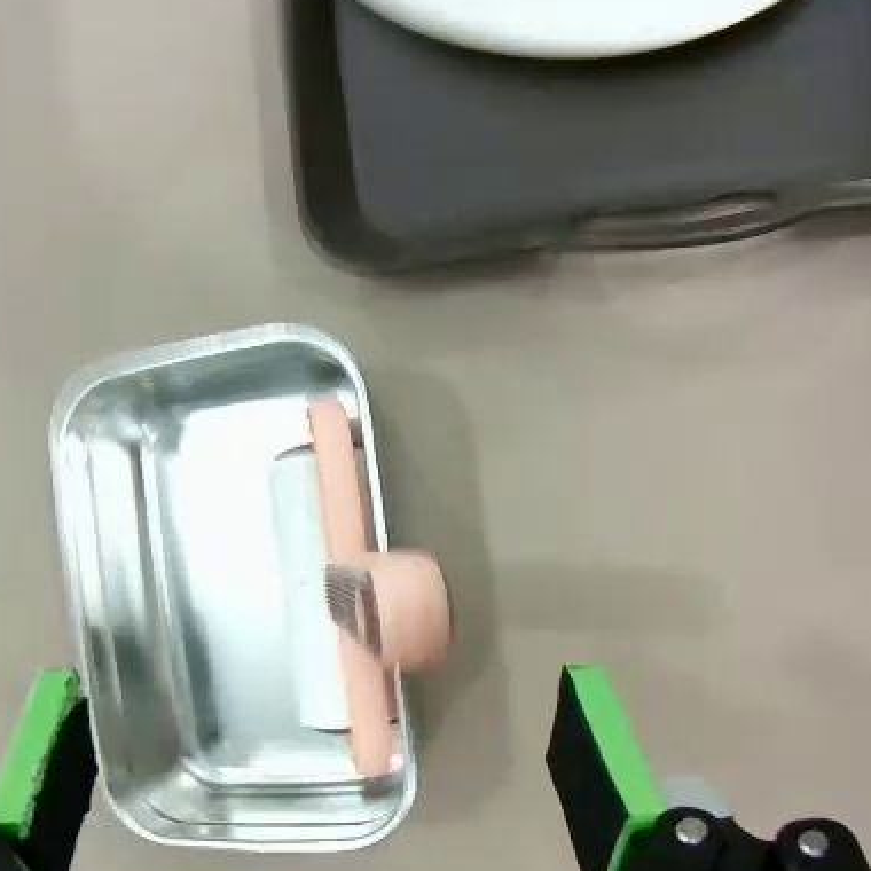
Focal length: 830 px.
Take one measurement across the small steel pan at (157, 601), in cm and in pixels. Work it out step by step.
True span: about 18.8 cm
Edge pixels: (199, 341), (262, 848)
Apparent span = sqrt((262 - 199)^2 + (848 - 341)^2) = 511 px
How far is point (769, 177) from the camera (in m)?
0.285
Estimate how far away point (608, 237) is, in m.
0.279
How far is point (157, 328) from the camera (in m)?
0.367
